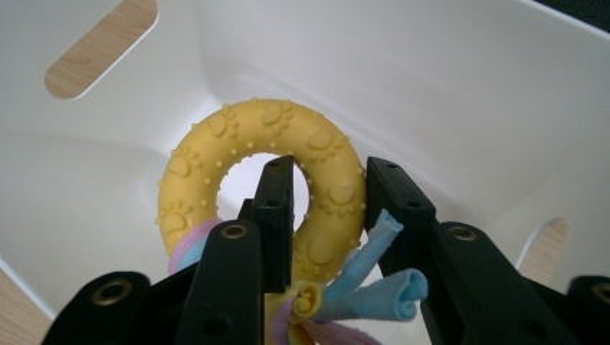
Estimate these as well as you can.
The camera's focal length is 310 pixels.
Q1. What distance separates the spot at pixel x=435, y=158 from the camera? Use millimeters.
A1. 227 mm.

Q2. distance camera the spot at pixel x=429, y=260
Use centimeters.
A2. 7.4 cm.

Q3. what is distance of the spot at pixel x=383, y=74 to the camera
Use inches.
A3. 7.8 in.

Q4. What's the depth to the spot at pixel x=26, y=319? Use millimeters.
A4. 232 mm.

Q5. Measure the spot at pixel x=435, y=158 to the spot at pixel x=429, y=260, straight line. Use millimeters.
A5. 170 mm.

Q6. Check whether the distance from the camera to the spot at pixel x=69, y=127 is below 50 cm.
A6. Yes.

